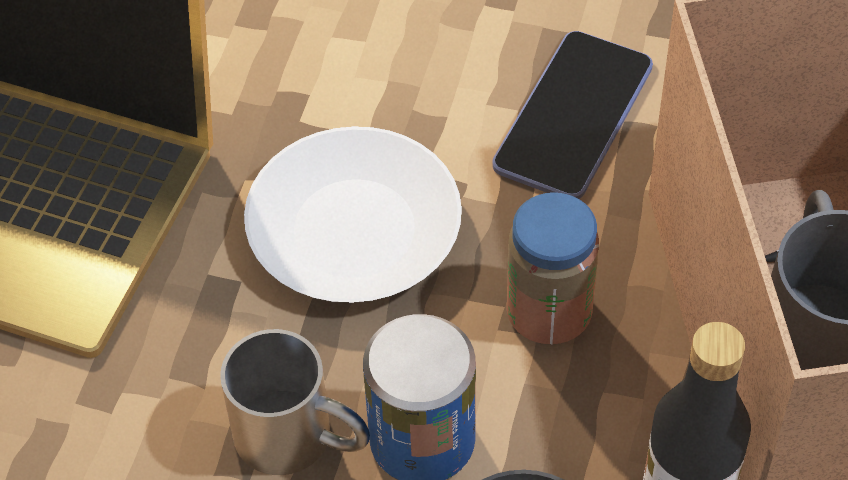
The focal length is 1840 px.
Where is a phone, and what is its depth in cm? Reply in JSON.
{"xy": [573, 115], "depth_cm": 144.5}
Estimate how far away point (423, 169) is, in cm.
140.5
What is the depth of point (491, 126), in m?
1.451
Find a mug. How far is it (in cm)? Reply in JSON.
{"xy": [815, 283], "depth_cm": 126.4}
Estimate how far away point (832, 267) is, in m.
1.245
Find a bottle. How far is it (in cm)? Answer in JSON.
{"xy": [703, 414], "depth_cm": 109.5}
